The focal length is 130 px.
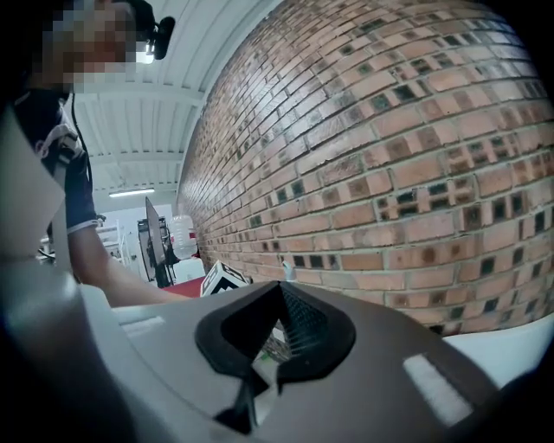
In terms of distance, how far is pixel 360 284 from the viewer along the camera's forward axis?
300 millimetres

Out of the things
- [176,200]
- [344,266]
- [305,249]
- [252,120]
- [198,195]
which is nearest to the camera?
[344,266]

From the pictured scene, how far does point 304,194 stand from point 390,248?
275mm

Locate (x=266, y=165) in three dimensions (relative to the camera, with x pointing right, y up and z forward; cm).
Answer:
(-5.6, 20.1, 48.9)

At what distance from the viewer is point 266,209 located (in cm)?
52.3

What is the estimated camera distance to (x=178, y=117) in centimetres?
137.5

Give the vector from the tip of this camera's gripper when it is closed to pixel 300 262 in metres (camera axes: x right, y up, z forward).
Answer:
(0.078, -0.105, 0.329)

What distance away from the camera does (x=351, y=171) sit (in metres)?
0.29

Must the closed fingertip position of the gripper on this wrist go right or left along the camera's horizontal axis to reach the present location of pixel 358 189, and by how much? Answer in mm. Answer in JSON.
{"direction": "right", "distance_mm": 195}

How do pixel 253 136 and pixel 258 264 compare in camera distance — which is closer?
pixel 253 136

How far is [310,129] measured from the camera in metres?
0.34

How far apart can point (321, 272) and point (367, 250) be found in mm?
161

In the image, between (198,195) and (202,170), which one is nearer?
(202,170)

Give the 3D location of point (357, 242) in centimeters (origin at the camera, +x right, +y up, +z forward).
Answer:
(19.4, -6.5, 30.1)

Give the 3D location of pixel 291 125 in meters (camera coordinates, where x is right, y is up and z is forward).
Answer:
(0.036, 0.307, 0.382)

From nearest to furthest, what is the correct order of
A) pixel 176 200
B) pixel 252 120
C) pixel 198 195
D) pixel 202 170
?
pixel 252 120 < pixel 202 170 < pixel 198 195 < pixel 176 200

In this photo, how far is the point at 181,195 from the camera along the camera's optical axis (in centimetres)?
243.2

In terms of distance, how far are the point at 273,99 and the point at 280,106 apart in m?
0.07

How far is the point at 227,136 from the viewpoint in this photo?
2.271 ft

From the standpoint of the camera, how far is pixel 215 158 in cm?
84.8

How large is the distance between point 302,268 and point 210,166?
982 mm

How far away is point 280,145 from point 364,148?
0.28m

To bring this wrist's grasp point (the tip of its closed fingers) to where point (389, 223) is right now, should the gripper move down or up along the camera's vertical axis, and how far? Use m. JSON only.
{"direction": "up", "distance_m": 0.038}

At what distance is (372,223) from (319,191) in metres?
0.16

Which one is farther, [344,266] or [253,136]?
[253,136]

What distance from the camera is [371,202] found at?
26.6 centimetres

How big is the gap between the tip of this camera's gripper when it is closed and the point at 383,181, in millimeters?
302
